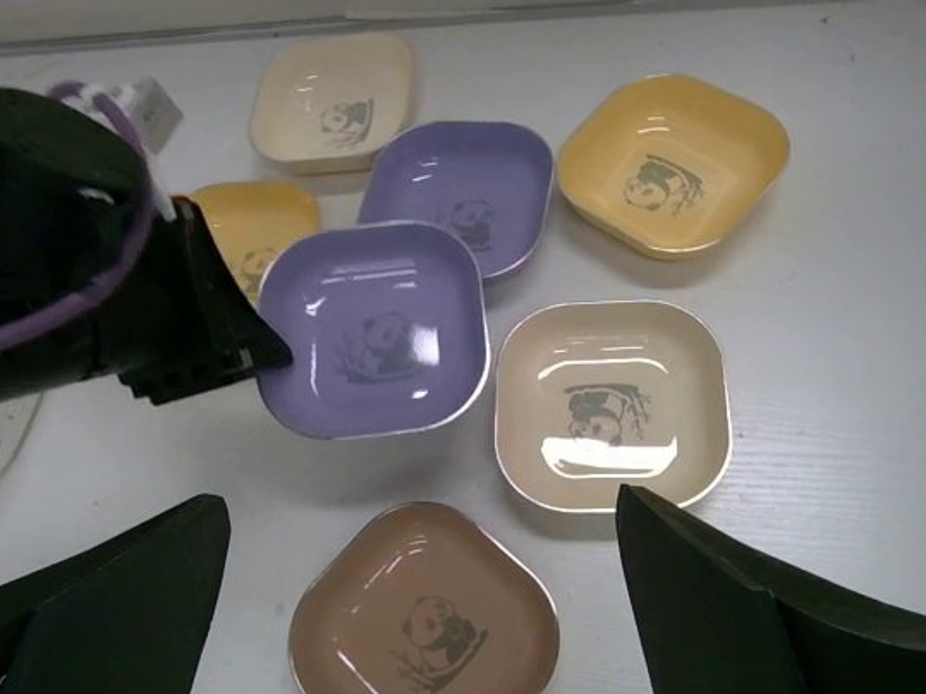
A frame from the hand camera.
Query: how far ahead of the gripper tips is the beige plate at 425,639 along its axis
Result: approx. 84 millimeters
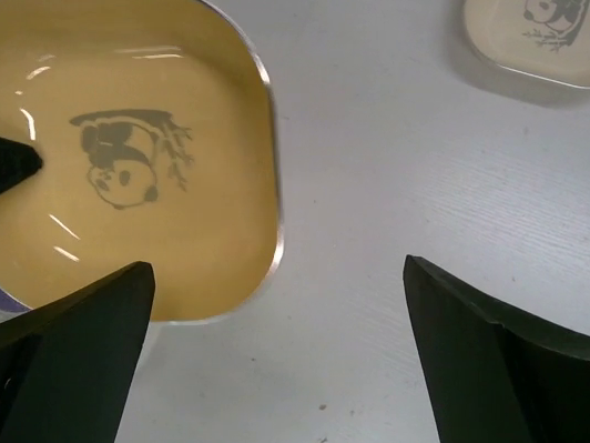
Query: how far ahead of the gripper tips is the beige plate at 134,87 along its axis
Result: approx. 89 millimeters
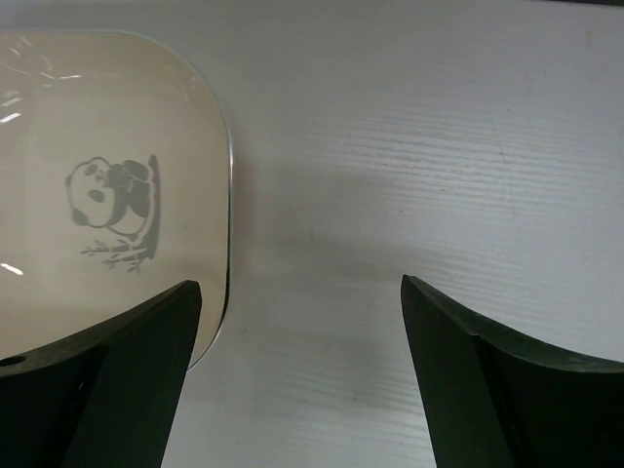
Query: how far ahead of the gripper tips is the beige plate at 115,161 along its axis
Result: approx. 63 millimeters
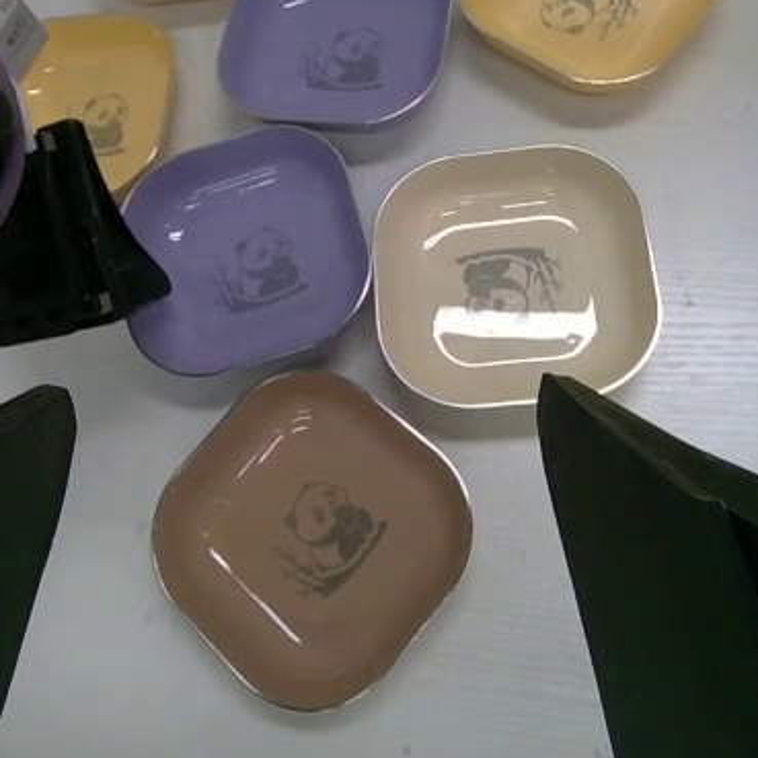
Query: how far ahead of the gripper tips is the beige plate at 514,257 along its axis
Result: approx. 228 millimeters
